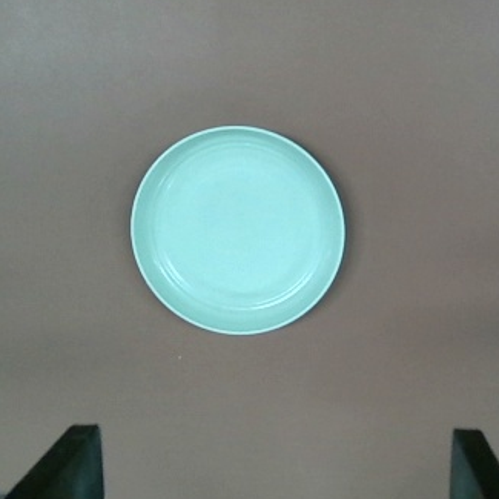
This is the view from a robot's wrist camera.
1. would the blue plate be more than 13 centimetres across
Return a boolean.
true
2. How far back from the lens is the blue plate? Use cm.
57.3 centimetres
